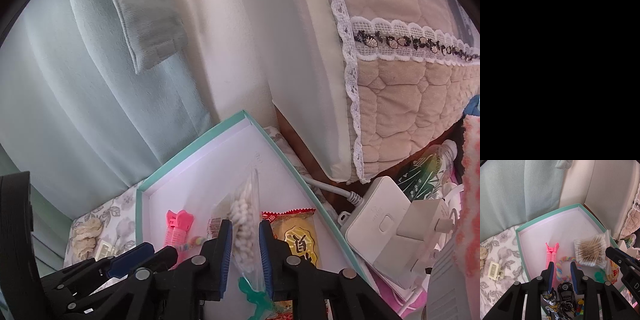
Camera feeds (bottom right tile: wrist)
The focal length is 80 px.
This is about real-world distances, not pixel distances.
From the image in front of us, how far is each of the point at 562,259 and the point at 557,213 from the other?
14.6 cm

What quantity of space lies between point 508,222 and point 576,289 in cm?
29.0

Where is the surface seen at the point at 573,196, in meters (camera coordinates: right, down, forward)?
(0.055, -0.184, 0.275)

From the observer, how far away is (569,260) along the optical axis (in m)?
0.175

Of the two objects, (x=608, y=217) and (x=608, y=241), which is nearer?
(x=608, y=241)

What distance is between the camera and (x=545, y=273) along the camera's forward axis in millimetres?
87

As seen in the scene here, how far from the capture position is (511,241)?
0.224 meters

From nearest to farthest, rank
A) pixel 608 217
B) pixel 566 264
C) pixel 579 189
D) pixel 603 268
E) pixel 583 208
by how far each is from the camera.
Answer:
pixel 603 268, pixel 566 264, pixel 608 217, pixel 583 208, pixel 579 189

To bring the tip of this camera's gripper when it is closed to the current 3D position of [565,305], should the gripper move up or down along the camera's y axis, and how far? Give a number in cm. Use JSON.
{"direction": "down", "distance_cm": 8.1}

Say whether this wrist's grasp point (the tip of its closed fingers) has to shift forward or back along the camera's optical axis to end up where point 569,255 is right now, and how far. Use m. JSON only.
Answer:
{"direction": "forward", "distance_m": 0.056}

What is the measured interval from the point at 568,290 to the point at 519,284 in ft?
0.349

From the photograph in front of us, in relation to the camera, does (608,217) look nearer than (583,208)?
Yes

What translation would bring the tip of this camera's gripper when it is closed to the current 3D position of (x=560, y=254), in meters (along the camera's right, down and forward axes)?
(-0.002, -0.007, 0.058)

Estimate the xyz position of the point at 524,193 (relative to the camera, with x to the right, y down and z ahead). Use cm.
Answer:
(-10.1, -13.6, 16.9)

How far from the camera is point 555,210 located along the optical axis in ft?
0.737

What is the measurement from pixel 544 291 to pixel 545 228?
189 mm

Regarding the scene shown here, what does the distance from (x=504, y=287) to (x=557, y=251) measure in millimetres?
187

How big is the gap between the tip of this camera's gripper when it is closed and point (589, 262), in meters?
0.060

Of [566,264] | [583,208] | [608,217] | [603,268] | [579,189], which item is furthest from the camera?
[579,189]

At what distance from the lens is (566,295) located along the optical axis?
0.119 metres

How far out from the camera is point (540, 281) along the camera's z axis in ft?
0.224

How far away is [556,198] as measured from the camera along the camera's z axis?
241 millimetres

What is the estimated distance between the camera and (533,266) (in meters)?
0.175

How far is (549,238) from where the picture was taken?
21.0cm

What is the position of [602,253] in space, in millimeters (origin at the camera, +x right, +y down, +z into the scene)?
(86, 27, 135)

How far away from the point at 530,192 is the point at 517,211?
0.262 ft

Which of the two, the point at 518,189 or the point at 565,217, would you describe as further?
the point at 565,217
